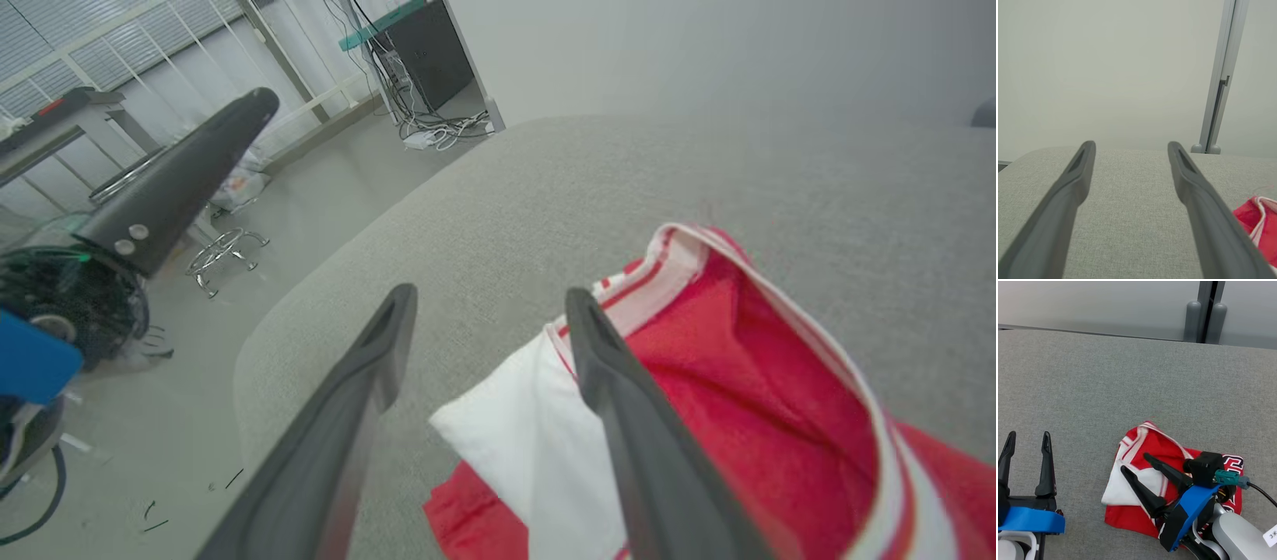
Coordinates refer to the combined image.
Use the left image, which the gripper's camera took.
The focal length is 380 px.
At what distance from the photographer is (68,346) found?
0.104m

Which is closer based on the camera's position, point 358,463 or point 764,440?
point 358,463

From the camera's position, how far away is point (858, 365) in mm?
146

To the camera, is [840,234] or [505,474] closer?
[505,474]

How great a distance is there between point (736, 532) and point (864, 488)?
11.1 centimetres

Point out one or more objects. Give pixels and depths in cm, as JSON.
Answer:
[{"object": "garment", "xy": [738, 389], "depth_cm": 13.7}]

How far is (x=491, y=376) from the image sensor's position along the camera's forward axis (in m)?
0.181

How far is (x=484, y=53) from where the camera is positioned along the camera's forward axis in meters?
1.016

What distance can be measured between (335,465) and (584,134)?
42.4cm

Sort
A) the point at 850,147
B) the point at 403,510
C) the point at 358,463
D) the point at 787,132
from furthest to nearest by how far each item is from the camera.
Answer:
the point at 787,132 > the point at 850,147 > the point at 403,510 > the point at 358,463

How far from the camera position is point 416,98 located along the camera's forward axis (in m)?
1.880

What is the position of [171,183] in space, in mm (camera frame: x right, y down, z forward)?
(-109, -31, 125)

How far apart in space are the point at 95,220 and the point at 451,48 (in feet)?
6.882

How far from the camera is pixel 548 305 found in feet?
0.778

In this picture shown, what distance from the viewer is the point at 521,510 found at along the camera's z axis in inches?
5.89

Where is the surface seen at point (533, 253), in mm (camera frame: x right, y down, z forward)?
(28, -17, 285)

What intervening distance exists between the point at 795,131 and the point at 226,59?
2.925 m

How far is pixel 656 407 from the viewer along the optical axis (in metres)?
0.070
